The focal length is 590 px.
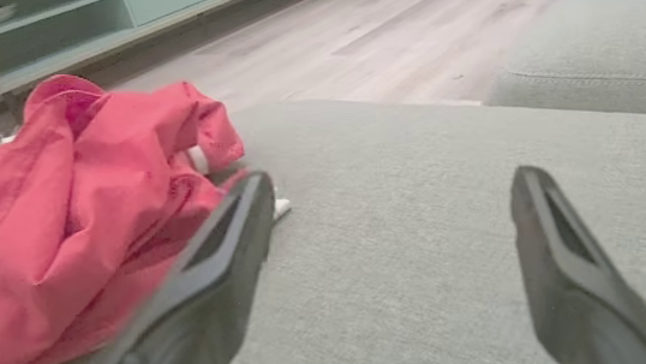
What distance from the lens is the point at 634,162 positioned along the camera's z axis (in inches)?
13.34

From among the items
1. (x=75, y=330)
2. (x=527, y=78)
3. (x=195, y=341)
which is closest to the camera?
(x=195, y=341)

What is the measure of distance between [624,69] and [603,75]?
2.1 cm

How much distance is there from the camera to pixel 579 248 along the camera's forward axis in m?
0.085

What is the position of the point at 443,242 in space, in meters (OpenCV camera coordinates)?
(0.065, 0.032, 0.318)

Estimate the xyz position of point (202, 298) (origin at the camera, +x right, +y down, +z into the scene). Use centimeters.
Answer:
(-1.6, 1.6, 8.4)

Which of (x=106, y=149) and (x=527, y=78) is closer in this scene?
(x=106, y=149)

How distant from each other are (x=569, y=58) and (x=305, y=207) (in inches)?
15.05

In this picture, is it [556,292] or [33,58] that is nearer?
[556,292]

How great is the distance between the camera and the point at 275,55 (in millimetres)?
2188

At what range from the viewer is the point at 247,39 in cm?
248.9

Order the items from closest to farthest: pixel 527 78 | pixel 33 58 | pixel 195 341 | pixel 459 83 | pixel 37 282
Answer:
pixel 195 341, pixel 37 282, pixel 527 78, pixel 459 83, pixel 33 58

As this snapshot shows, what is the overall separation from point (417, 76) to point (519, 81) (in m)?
1.014

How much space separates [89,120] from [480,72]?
4.294 ft

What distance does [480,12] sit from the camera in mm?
2068

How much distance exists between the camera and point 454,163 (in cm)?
39.5

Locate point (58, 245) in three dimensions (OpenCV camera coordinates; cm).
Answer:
(-13.3, 3.1, 31.6)

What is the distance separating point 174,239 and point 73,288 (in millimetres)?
70

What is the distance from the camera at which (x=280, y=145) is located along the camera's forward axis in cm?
51.2

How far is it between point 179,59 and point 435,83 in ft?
4.167

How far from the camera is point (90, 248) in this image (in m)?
0.309

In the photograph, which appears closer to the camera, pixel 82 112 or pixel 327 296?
pixel 327 296

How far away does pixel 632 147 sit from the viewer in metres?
0.357
